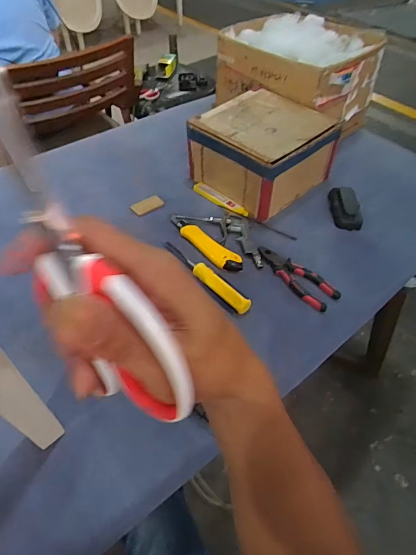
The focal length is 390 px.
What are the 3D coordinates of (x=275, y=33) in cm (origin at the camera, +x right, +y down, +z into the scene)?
(14.9, -53.6, 85.0)

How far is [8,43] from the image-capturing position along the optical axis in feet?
4.468

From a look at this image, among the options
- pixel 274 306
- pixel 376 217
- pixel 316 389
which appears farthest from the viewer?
pixel 316 389

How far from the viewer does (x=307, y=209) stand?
0.793m

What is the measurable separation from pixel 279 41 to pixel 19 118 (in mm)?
897

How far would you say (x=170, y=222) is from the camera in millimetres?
735

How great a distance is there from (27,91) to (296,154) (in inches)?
38.96

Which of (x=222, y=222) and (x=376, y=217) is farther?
(x=376, y=217)

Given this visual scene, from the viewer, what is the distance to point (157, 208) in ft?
2.504

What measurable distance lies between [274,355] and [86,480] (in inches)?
11.84

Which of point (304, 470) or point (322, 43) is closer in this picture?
point (304, 470)

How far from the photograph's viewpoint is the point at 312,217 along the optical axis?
778 mm

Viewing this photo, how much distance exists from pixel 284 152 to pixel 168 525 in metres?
0.654

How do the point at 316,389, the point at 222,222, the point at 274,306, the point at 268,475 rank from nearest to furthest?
the point at 268,475 → the point at 274,306 → the point at 222,222 → the point at 316,389

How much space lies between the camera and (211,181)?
87.4cm

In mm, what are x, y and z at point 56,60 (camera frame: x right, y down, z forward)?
(-483, -691, 1232)

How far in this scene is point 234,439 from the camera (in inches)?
10.13

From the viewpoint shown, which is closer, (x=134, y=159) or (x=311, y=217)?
(x=311, y=217)

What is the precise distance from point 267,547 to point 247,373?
0.161 meters

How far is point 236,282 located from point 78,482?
365mm

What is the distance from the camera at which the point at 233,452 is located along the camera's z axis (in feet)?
0.861

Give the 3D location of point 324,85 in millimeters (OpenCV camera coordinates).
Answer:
(232, -383, 772)

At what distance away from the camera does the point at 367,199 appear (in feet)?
2.920
